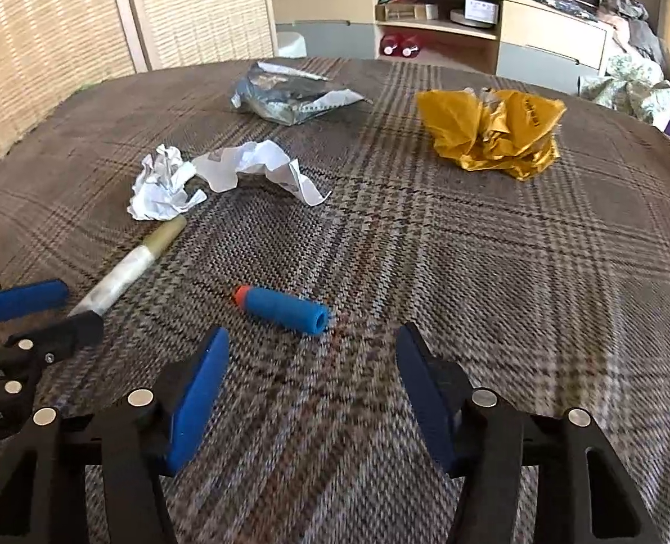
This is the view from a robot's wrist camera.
> Would you say the low media cabinet near 423,17 or the blue foam dart near 285,309 is farther from the camera?
low media cabinet
> Hey, which is nearer the camera, the crumpled yellow wrapper near 493,132 or the spot at pixel 370,44?
crumpled yellow wrapper near 493,132
> Please report the distance between the lens and the spot at pixel 396,391. Use cm. Just the number.
13.1
> I'd like the distance from the camera to the spot at pixel 525,168. Use cm. Just the number.
20.7
> Looking at this photo, is the spot at pixel 556,58 farther from the camera than the spot at pixel 347,122? Yes or no?
yes
> How far away does the spot at pixel 98,226 sit from the point where this was shot in cm? Just the number.
20.2
> How far do you reckon the low media cabinet near 423,17 is from the crumpled yellow wrapper near 493,132 in cm? Just the number.
135.7
> Let me know the depth of the spot at pixel 382,213. Use cm. Just the number.
19.6
